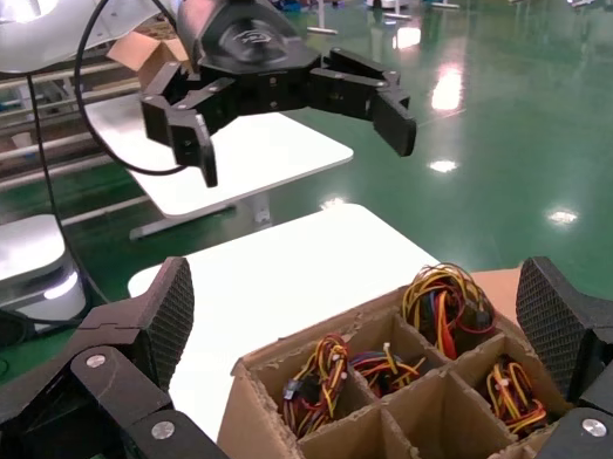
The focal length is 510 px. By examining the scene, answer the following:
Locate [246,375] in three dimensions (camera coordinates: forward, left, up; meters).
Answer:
(0.479, 0.056, -0.138)

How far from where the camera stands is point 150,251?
7.449 feet

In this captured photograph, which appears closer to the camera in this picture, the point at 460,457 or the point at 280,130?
the point at 460,457

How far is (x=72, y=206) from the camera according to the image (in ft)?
8.714

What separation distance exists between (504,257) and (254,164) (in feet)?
3.657

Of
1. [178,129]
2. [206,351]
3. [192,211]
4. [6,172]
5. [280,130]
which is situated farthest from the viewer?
[6,172]

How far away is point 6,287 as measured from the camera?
5.949ft

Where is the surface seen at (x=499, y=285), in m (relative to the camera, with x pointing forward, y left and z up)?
(0.587, -0.225, -0.065)

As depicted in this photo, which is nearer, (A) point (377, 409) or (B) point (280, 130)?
(A) point (377, 409)

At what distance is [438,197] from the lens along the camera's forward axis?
2484mm

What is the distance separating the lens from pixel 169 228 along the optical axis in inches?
95.46

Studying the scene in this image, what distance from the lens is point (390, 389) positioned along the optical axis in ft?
1.588

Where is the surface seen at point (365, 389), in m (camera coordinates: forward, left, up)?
(0.466, -0.054, -0.148)

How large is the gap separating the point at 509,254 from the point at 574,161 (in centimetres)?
99.6

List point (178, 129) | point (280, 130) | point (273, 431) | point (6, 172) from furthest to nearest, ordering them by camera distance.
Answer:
1. point (6, 172)
2. point (280, 130)
3. point (273, 431)
4. point (178, 129)

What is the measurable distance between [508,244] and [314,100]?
6.491 feet

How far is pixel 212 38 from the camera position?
339 millimetres

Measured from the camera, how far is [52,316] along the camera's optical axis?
6.152 feet

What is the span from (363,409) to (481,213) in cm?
204.3

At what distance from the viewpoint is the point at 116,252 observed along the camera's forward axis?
228.6cm

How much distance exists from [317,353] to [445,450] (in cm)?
16.0

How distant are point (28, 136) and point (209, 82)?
8.252ft
